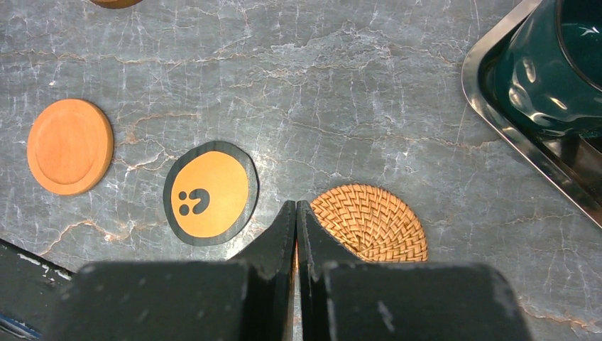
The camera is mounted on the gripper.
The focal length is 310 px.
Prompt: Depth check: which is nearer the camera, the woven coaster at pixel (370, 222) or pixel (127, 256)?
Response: The woven coaster at pixel (370, 222) is nearer.

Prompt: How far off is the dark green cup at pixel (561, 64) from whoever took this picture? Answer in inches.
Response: The dark green cup at pixel (561, 64) sits about 5.7 in away.

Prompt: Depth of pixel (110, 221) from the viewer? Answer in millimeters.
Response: That's 277 mm.

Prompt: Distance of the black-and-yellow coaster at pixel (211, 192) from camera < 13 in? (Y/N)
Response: Y

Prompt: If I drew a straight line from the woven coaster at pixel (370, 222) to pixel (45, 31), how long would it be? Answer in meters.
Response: Straight line: 0.359 m.

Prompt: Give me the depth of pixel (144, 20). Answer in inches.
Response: The camera is 11.0 in from pixel (144, 20).

